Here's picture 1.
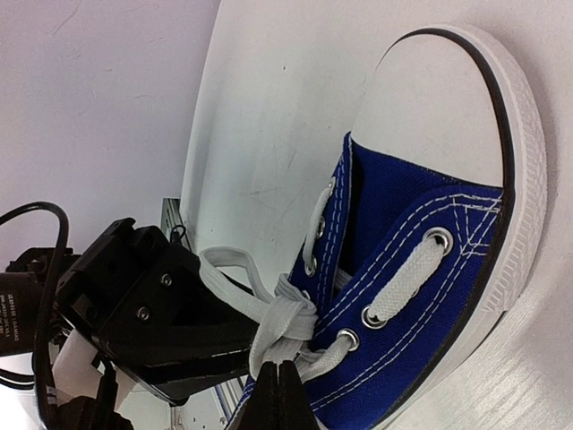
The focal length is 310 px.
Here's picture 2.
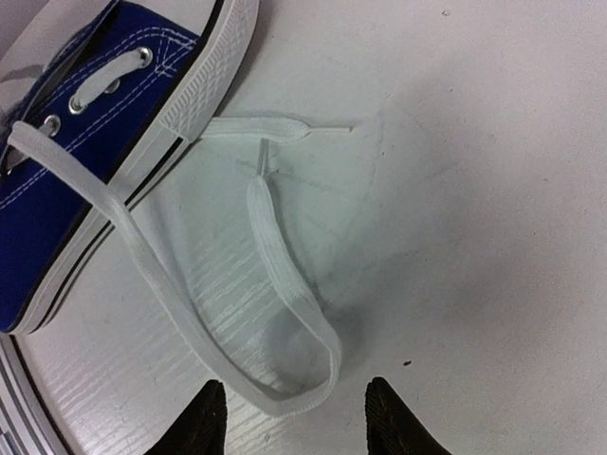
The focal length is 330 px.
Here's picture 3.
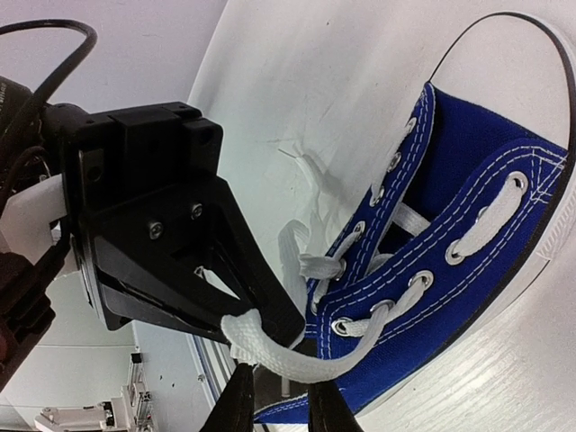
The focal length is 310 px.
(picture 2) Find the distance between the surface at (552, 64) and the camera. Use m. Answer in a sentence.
The estimated depth of the surface at (552, 64) from the camera is 0.113m.
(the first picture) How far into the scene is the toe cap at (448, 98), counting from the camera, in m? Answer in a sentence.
The range from the camera to the toe cap at (448, 98) is 0.079m.
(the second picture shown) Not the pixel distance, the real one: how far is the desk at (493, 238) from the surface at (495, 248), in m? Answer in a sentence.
The distance of the desk at (493, 238) from the surface at (495, 248) is about 0.004m.
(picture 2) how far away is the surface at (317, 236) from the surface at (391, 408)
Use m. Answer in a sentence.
As the crow flies, the surface at (391, 408) to the surface at (317, 236) is 0.071m.
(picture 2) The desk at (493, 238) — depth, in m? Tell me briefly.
From the lens, the desk at (493, 238) is about 0.112m away.
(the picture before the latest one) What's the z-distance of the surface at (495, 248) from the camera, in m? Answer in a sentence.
The distance from the camera to the surface at (495, 248) comes out to 0.111m.
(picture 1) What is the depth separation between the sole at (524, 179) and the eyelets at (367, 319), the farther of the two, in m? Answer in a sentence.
Measured from the camera, the eyelets at (367, 319) sit behind the sole at (524, 179) by 0.028m.
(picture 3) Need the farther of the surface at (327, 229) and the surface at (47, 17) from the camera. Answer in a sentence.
Of the surface at (327, 229) and the surface at (47, 17), the one farther from the camera is the surface at (47, 17).
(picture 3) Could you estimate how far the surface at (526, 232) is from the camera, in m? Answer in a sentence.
Looking through the camera, the surface at (526, 232) is about 0.089m away.
